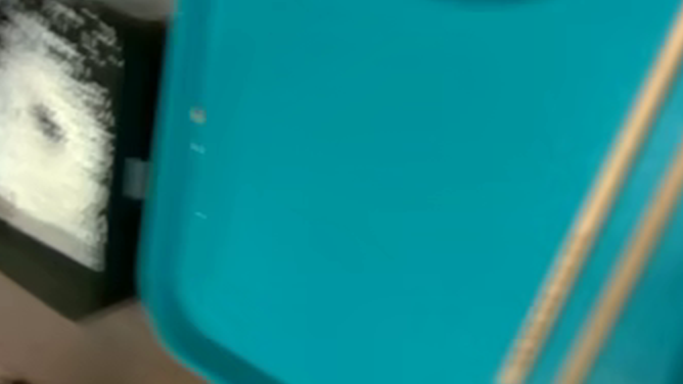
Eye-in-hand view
**Looking at this photo, is the surface at (641, 211) or the surface at (275, 301) farther from where the picture was taken?**
surface at (275, 301)

**hey which is further back, the surface at (111, 270) or the surface at (393, 380)**
surface at (111, 270)

**From where this photo was taken, how far away is the surface at (264, 1)? Use mm. Digits only.**
345

**Of the two, the surface at (479, 72) and the surface at (236, 186), which one is farther back?**
surface at (236, 186)

**Judging from the image, how far is the surface at (641, 211) from the surface at (111, 270)? Use mm. Digits only.**
296

**Distance, the surface at (479, 72) to the surface at (236, 186)? Use mm. Digits only.**
153

**Estimate the real-world distance between the surface at (275, 301) and the surface at (393, 380). Use mm. Digits only.**
81

